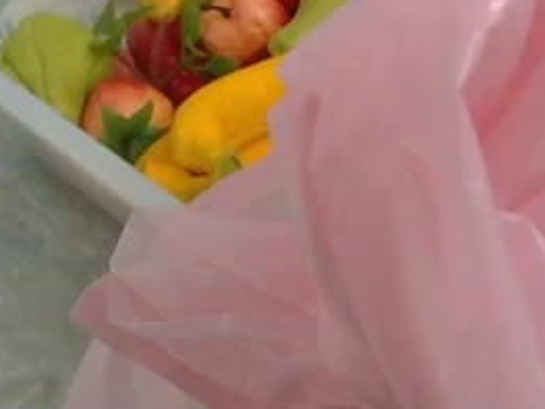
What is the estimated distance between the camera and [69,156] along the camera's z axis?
1.113 feet

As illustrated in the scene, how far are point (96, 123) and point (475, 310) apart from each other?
36.5cm

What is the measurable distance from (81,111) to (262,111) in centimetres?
9.8

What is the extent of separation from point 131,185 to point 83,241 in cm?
14.0

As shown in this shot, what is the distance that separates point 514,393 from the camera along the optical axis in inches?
3.30

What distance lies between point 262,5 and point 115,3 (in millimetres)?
91

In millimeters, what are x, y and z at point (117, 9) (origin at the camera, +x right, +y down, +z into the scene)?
(-95, -120, 513)

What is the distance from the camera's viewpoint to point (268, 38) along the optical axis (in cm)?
47.6

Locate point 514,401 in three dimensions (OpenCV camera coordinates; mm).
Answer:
(26, 21, 84)

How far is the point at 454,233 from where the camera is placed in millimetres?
86

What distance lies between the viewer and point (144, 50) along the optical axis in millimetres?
490

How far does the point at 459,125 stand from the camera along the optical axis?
0.278 ft

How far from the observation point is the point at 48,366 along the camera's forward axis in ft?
1.291

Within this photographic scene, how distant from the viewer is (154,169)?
1.274 ft

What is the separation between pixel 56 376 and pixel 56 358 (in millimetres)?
11

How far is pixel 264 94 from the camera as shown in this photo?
419mm

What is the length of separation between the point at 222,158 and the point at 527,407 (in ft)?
0.849

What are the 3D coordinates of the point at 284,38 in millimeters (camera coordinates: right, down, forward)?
(8, -93, 457)
